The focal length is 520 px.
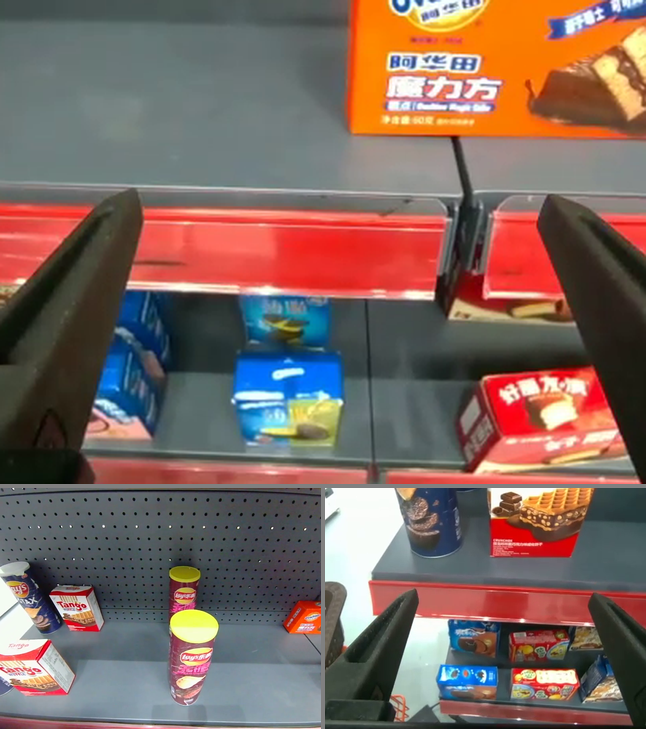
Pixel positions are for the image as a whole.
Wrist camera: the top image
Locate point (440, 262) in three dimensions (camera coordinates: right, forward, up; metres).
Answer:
(0.052, 0.234, -0.009)

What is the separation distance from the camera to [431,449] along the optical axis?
0.569 meters

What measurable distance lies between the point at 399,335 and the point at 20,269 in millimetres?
479

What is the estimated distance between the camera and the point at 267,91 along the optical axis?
0.883 feet

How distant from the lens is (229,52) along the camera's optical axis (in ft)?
0.952

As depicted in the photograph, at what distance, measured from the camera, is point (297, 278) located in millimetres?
240

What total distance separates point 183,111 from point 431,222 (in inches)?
5.33

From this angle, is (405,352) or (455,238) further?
(405,352)

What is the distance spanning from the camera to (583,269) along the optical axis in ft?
0.350

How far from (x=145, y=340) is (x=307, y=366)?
0.594ft

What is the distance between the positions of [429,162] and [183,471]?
0.456 meters

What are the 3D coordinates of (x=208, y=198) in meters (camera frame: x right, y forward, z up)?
(-0.051, 0.228, 0.019)

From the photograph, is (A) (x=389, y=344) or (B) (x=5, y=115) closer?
(B) (x=5, y=115)

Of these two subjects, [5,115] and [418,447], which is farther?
[418,447]

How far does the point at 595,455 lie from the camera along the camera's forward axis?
53.0 cm

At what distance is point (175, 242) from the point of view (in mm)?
229

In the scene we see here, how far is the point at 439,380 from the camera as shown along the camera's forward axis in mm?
612
